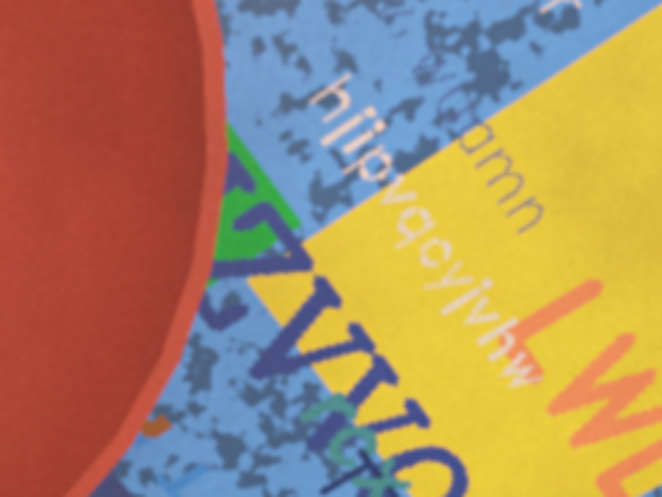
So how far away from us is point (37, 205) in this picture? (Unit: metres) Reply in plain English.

From where the picture was taken, point (37, 205) is about 0.214 m away.

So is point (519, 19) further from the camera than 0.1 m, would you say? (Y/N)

Y

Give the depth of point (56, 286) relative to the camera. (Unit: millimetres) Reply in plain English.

In camera coordinates, point (56, 286) has a depth of 213 mm.

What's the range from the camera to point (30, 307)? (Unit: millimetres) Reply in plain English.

The z-distance from the camera to point (30, 307) is 216 mm.

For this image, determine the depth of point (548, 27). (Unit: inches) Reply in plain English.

The camera is separated from point (548, 27) by 9.0 in.

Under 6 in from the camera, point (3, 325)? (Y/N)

N

